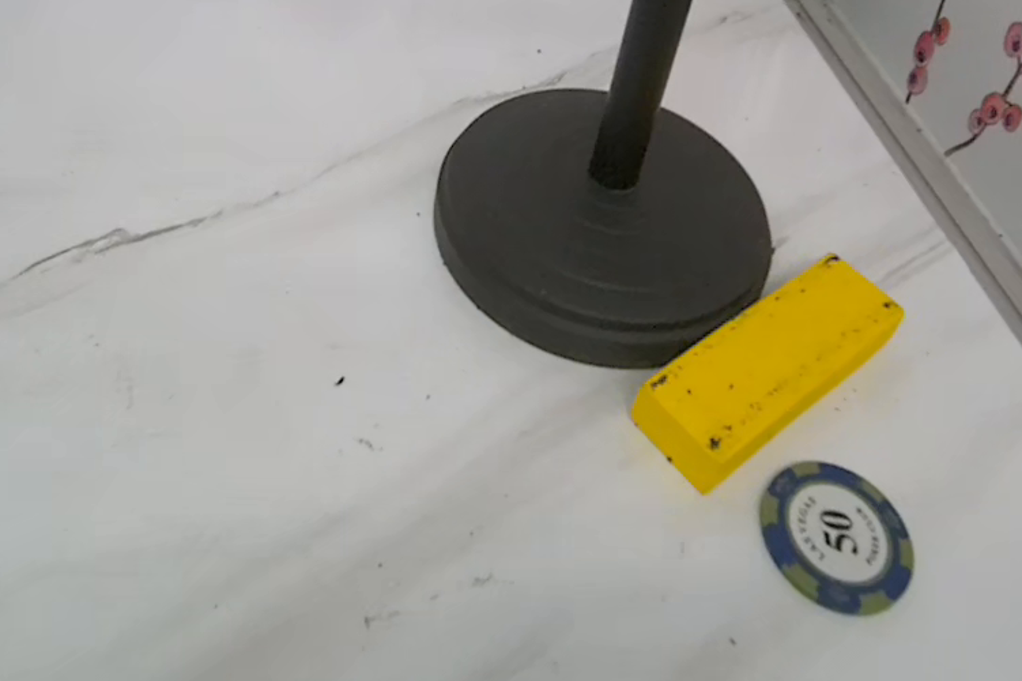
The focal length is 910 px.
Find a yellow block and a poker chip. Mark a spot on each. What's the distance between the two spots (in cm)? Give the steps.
Yellow block: pixel (817, 328), depth ≈ 27.4 cm
Poker chip: pixel (834, 533), depth ≈ 24.3 cm
Gap across the image ≈ 4.9 cm
Depth gap = 27.4 − 24.3 = 3.1 cm
Distance = √(gap across the image² + depth gap²) = √(4.9² + 3.1²) = 5.8 cm
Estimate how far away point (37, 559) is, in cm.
21.1
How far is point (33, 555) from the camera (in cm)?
21.2
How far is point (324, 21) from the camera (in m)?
0.377
